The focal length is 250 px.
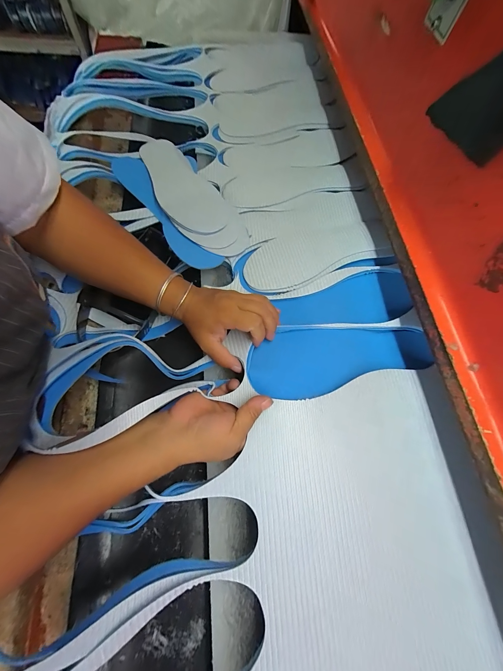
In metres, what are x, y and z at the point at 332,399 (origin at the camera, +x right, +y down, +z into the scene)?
(0.098, 0.077, 0.308)

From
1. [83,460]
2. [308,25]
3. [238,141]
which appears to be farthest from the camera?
[308,25]

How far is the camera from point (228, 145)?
51.1 centimetres

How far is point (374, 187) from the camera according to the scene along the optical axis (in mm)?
403

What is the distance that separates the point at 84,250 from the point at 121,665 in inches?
17.47

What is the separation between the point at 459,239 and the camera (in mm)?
293

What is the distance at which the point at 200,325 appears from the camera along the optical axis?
33.3 centimetres

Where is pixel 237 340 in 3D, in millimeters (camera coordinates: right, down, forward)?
(-20, 6, 351)

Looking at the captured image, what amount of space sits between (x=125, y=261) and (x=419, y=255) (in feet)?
1.264

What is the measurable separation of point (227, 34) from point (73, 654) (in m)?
1.117

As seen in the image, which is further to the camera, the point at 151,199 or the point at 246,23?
the point at 246,23

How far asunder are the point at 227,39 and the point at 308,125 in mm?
368

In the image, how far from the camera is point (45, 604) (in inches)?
10.48

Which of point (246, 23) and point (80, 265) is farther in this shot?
point (246, 23)

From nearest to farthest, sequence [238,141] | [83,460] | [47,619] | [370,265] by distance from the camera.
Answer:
[83,460], [47,619], [370,265], [238,141]

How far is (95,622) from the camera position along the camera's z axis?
0.702 ft

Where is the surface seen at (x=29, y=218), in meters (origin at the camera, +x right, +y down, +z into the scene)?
(-0.222, -0.117, 0.255)

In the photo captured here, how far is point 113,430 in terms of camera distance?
243 mm

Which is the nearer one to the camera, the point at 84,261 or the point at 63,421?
the point at 84,261

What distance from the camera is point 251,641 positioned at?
259 millimetres

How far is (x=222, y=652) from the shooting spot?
0.252m

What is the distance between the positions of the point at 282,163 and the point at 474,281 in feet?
1.342

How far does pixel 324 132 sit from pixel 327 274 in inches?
13.86
